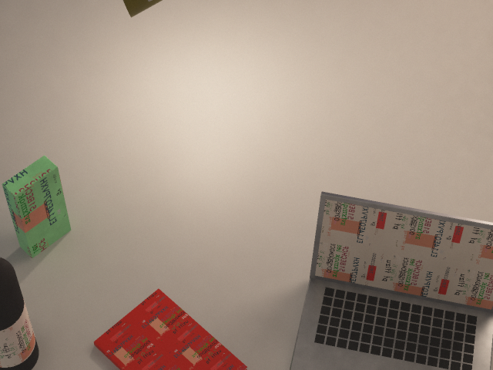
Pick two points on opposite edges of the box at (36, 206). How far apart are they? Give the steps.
True span ≈ 9.6 cm
Edge pixels: (11, 214), (64, 199)
Span in the image = √((64 - 11)² + (214 - 199)²) = 55 px
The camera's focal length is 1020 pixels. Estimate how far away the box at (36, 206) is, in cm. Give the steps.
Depth = focal length × true span / span in the image = 1020 × 9.6 / 55 = 178.0 cm
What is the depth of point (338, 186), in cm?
193.9
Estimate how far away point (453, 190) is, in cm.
193.7
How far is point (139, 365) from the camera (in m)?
1.69
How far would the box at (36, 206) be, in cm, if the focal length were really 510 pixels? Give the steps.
Depth = focal length × true span / span in the image = 510 × 9.6 / 55 = 89.0 cm
